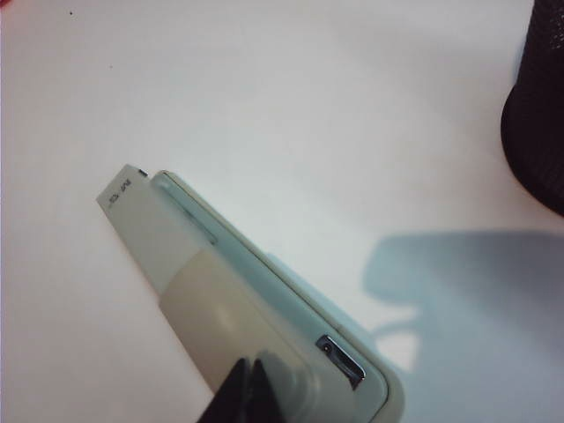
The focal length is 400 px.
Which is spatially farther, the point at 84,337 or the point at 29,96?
the point at 29,96

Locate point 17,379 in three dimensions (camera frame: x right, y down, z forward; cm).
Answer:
(-14.2, 8.9, 21.1)

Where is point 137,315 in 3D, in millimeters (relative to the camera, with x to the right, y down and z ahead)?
(-73, 51, 196)

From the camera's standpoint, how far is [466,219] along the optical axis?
0.509 ft

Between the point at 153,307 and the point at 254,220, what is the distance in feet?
0.213

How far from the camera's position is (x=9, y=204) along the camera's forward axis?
261 millimetres

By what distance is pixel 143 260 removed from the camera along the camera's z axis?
150 mm

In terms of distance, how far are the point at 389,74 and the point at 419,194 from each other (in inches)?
2.45

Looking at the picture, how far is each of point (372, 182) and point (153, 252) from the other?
94 mm

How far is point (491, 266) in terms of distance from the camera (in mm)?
147

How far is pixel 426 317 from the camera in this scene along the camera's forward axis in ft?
0.489

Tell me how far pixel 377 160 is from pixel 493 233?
0.055m

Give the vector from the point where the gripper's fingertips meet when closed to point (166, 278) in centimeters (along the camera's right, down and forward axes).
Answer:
(-3.3, -1.3, 4.4)

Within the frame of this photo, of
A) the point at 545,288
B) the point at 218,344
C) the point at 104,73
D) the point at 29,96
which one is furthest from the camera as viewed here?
the point at 29,96

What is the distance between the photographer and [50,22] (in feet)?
1.037

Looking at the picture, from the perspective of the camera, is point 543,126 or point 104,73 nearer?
point 543,126

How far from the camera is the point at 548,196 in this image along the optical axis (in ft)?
0.475

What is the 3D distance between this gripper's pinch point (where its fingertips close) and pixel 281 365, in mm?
13

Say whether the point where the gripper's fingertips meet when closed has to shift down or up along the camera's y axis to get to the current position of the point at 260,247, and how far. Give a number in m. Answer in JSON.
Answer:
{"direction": "up", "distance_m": 0.020}

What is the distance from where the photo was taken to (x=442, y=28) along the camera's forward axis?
7.32 inches

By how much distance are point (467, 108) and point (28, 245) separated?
9.84 inches

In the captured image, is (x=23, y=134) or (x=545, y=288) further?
(x=23, y=134)

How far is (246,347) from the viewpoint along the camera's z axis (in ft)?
0.366

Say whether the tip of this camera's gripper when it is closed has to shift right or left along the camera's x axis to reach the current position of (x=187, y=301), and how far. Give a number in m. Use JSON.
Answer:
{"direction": "left", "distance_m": 0.023}

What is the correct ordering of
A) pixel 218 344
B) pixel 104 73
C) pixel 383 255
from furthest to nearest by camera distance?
1. pixel 104 73
2. pixel 383 255
3. pixel 218 344

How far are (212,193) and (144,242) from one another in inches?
2.23

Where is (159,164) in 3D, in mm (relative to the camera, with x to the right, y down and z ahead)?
(-71, -26, 224)
